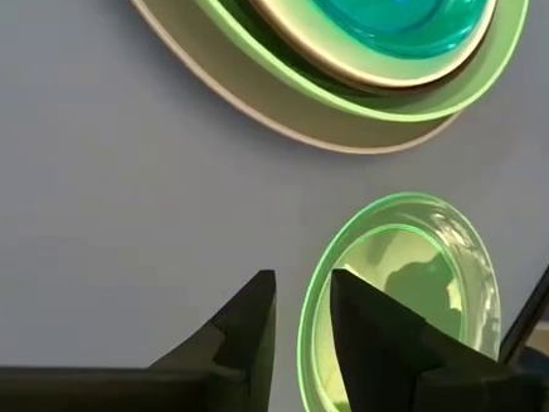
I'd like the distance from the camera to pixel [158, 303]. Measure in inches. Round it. 7 inches
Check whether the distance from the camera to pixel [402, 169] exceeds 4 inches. yep
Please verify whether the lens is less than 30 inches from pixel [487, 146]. yep
